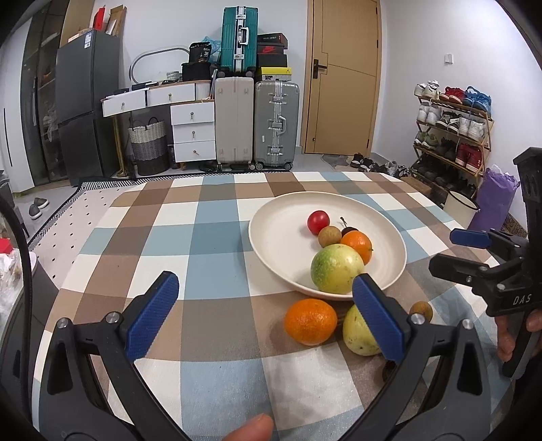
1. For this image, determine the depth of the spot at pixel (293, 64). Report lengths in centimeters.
167.3 cm
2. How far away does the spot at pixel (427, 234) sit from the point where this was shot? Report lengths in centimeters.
27.4 cm
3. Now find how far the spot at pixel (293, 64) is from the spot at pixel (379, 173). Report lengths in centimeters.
178.4 cm
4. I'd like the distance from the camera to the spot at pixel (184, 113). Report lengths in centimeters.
136.0 cm
